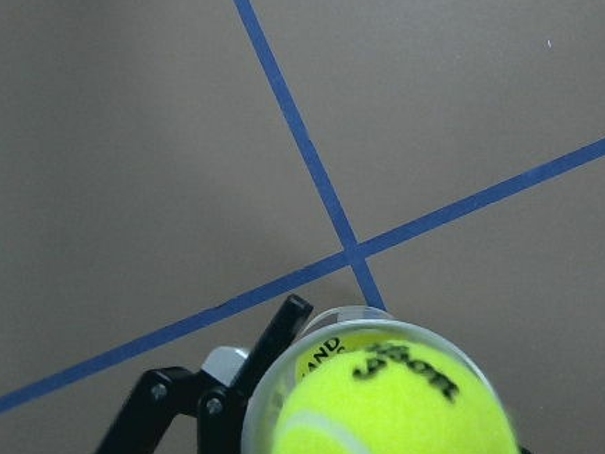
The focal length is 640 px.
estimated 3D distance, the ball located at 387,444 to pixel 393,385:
17mm
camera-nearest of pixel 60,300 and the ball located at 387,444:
The ball located at 387,444
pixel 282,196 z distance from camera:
427mm
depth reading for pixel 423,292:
409mm
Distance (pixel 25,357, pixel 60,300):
44mm
